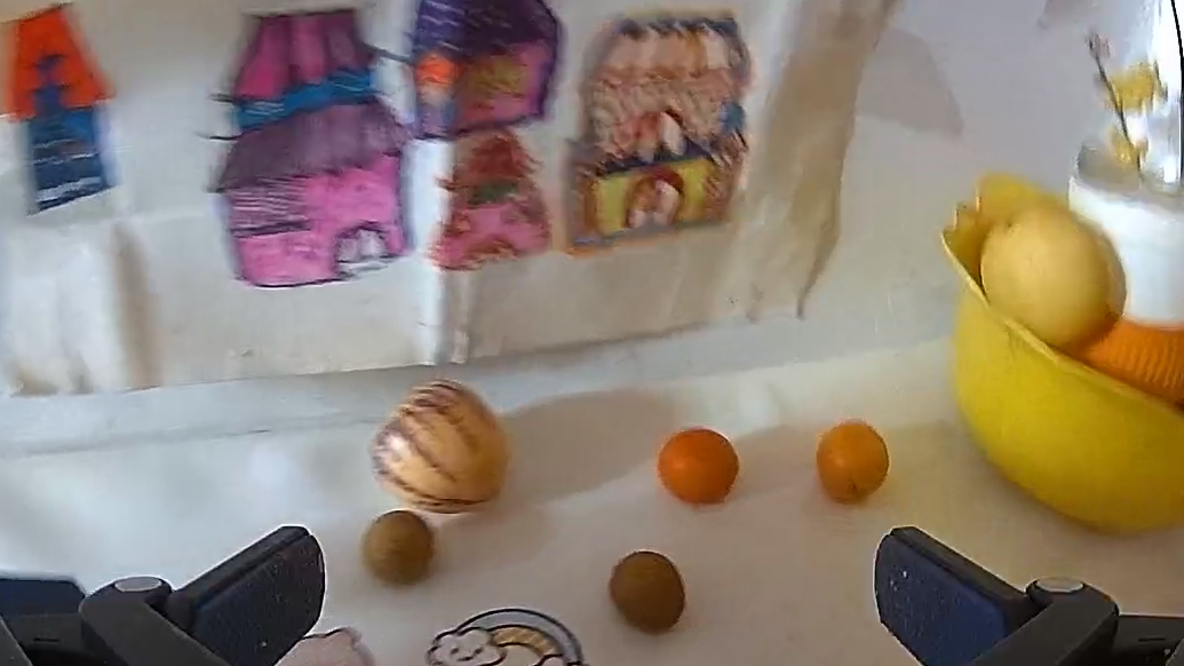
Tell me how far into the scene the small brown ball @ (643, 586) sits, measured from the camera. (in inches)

12 in, roughly.

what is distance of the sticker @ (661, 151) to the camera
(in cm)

I'd estimate 35 cm.

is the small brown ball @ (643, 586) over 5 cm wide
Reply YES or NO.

NO.

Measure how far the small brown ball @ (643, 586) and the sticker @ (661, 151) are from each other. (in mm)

About 175 mm.

